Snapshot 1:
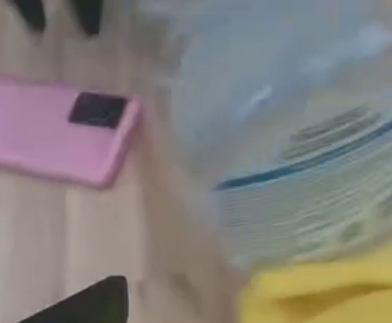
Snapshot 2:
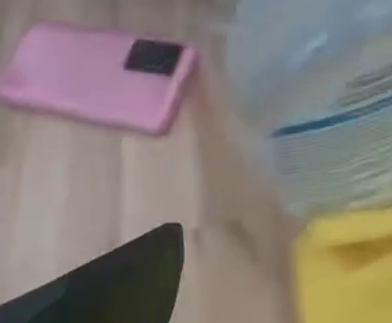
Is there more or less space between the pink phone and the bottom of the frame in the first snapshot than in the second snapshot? Less
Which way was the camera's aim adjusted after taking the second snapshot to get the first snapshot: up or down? Up
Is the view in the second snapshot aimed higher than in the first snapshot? No
